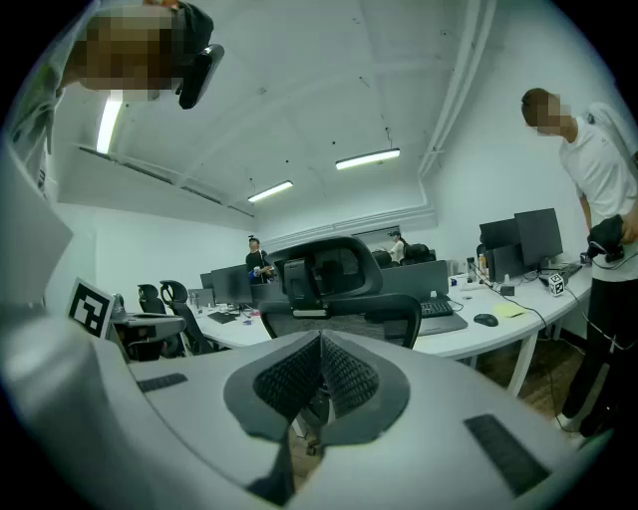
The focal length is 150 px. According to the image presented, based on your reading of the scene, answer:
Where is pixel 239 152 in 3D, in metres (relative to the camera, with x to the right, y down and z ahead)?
(-1.547, -1.961, 2.399)

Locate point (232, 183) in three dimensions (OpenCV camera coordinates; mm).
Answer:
(-2166, -1752, 3261)

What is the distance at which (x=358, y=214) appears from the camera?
383.5cm

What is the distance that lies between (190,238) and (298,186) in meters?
3.119

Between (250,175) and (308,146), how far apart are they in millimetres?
1536

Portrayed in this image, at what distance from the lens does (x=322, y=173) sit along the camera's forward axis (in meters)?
3.581

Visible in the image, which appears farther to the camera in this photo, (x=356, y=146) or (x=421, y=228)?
(x=421, y=228)

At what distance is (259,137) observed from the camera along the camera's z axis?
219.6cm

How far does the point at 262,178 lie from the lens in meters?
3.386

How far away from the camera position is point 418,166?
315.7cm

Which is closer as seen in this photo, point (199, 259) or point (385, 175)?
point (199, 259)

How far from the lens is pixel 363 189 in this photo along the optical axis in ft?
12.149

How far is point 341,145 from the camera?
107.60 inches

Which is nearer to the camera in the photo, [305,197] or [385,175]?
[385,175]

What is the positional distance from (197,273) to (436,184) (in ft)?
18.828

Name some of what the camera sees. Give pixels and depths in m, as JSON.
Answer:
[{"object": "chair", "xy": [333, 284], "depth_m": 0.379}]

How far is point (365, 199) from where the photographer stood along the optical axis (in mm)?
3727

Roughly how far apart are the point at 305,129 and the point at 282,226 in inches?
112.29
